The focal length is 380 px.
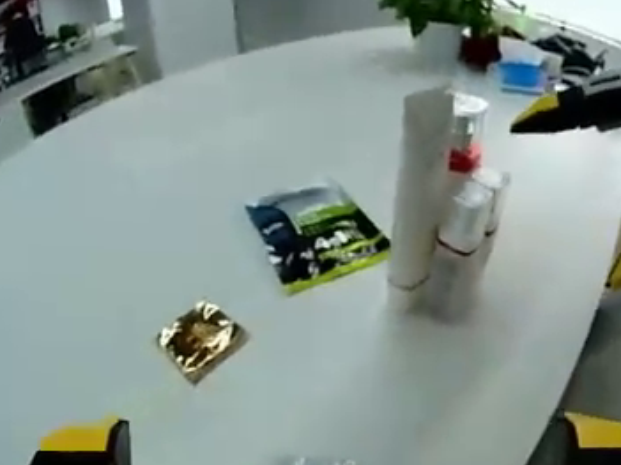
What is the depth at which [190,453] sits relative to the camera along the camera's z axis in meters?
0.222

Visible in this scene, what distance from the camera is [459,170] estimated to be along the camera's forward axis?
0.254m

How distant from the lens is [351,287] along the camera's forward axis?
0.335 metres

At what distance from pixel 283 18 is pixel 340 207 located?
10.246 feet

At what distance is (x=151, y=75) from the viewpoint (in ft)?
8.241

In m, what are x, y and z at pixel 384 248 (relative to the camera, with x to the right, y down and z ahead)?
(0.074, 0.015, 0.367)

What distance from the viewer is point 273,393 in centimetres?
25.9

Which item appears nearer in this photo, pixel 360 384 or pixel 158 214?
pixel 360 384

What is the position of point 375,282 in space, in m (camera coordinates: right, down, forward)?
(0.060, 0.045, 0.337)

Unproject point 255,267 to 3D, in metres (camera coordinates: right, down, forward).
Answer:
(-0.053, 0.034, 0.362)

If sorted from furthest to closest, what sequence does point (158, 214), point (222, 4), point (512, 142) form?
point (222, 4) → point (512, 142) → point (158, 214)

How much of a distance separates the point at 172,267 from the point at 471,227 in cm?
28.9

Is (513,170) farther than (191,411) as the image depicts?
Yes

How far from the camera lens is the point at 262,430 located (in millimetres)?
235

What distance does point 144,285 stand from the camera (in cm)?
35.5

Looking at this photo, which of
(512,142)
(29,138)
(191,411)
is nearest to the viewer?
(191,411)

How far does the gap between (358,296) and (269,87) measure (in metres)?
0.642

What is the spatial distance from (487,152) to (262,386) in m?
0.470

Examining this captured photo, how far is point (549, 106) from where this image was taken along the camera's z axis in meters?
0.227

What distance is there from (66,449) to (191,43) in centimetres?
300.5

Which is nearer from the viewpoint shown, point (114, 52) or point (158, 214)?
point (158, 214)

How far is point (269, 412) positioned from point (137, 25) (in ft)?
9.618

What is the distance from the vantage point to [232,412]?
248 mm
